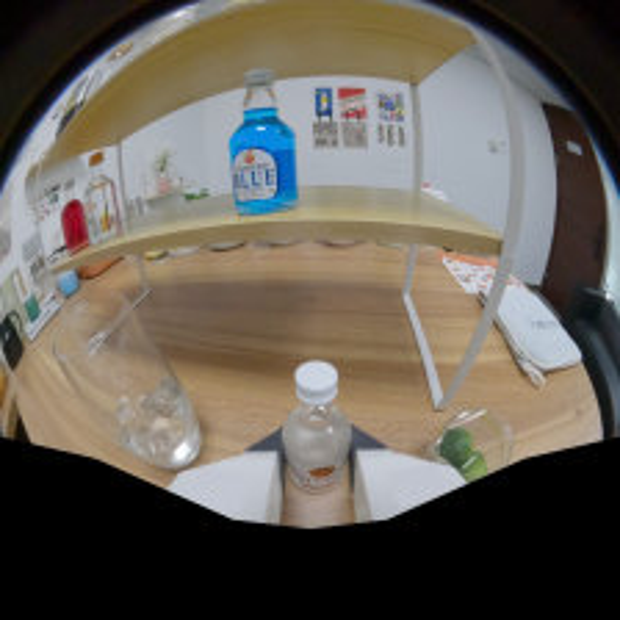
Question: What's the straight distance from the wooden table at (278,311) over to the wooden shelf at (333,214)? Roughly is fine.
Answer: A straight line from the wooden table at (278,311) to the wooden shelf at (333,214) would be 225 mm long.

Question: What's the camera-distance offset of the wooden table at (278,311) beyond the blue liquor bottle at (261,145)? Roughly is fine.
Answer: The depth of the wooden table at (278,311) exceeds that of the blue liquor bottle at (261,145) by 227 mm.

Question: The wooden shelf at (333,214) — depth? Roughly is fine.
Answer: From the viewpoint of this photo, the wooden shelf at (333,214) is 119 mm away.

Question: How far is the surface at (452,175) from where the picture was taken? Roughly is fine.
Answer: The surface at (452,175) lies at roughly 1467 mm from the camera.

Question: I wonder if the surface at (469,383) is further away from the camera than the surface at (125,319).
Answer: yes

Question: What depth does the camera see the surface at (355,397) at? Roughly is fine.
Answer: Measured from the camera, the surface at (355,397) is 210 mm away.

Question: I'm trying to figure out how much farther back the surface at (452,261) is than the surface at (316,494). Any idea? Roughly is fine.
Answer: Depth-wise, the surface at (452,261) exceeds the surface at (316,494) by 332 mm.

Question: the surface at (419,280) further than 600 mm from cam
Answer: no

